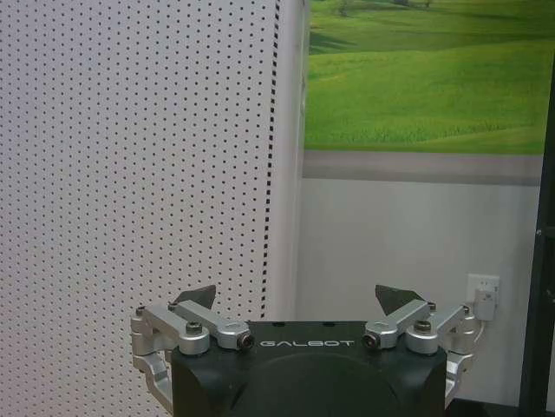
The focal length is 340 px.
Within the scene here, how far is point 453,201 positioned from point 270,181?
26.32 inches

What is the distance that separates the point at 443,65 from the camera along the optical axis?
94.0 centimetres

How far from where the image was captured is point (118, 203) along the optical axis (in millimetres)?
561

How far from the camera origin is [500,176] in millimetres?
934

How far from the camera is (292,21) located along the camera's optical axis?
0.521 metres

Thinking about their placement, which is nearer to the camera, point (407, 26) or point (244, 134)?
point (244, 134)

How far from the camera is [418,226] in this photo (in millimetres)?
983

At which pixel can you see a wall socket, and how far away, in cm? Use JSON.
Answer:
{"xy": [483, 292], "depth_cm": 93.9}

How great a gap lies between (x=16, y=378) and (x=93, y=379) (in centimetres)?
15.4

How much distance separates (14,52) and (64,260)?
0.360 meters

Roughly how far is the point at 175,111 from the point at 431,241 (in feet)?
2.575

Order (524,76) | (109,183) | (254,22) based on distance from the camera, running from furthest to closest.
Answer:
(524,76) > (109,183) > (254,22)

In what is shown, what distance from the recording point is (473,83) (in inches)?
36.63

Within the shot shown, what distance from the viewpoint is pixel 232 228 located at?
535 mm

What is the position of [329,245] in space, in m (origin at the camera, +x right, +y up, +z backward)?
(0.153, -0.095, -1.034)

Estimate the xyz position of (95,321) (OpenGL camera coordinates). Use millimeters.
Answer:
(-313, -185, -582)

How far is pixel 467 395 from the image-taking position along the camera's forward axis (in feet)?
3.237

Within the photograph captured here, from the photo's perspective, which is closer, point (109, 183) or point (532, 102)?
point (109, 183)
